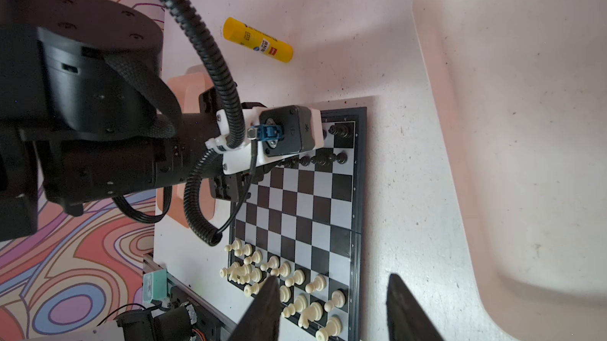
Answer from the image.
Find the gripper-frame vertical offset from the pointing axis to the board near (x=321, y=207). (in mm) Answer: 113 millimeters down
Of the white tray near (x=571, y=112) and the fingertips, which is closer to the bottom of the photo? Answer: The fingertips
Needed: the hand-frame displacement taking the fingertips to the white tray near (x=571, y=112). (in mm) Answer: 177 millimeters right / 22 millimeters up / 112 millimeters forward
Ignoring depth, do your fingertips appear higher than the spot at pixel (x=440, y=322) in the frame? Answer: Yes
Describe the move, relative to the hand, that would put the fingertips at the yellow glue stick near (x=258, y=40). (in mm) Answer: 88 millimeters left / 48 millimeters up / 291 millimeters forward
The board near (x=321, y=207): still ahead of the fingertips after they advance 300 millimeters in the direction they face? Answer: No
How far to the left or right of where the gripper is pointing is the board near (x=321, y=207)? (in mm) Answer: 7 millimeters left
